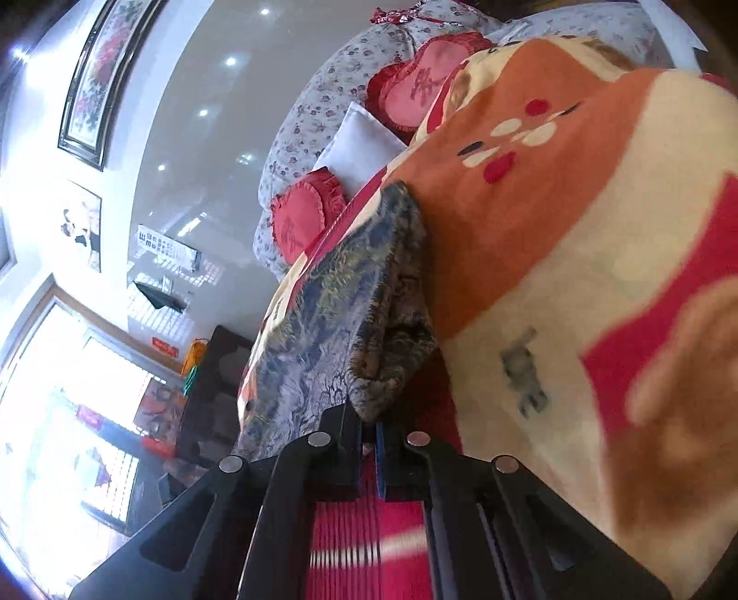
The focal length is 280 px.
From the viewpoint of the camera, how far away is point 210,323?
1878mm

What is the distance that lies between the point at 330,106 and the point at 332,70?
5.19 inches

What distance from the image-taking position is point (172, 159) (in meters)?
1.066

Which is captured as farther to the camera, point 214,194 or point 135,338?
point 135,338

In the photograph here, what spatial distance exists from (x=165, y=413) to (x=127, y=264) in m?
1.179

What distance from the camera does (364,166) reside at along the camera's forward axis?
2.221 feet

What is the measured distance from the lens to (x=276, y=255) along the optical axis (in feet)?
3.559

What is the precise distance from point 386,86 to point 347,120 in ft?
0.545

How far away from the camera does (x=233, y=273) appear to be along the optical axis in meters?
1.570

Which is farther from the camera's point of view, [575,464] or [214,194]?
[214,194]

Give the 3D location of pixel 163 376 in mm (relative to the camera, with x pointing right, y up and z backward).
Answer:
(-1863, -592, -2028)

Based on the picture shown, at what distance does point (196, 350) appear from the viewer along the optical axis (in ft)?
5.812

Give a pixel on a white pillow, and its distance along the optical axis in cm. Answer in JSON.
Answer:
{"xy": [360, 147], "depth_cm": 67.0}

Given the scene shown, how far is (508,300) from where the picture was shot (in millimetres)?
114

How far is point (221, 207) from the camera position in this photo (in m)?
1.278

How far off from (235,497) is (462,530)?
0.055 meters

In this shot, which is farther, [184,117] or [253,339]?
[253,339]

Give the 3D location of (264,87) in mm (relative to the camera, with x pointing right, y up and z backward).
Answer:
(-443, 947, -865)
